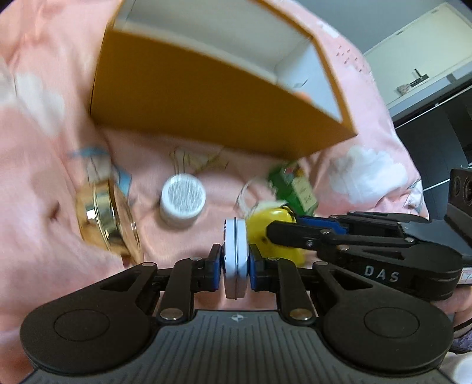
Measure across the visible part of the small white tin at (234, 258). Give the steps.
Real size ≈ 1.4 cm
Edge pixels: (223, 258), (247, 258)
Size in pixels = 247 − 223 = 24 px
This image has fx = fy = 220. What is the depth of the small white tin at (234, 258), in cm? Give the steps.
Depth = focal length × real size ÷ size in pixels = 220 × 1.4 ÷ 24 = 12.8 cm
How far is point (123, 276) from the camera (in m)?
0.08
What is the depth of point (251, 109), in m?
0.19
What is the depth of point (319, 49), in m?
0.29
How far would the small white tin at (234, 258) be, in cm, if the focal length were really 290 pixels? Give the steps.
Depth = focal length × real size ÷ size in pixels = 290 × 1.4 ÷ 24 = 16.9 cm
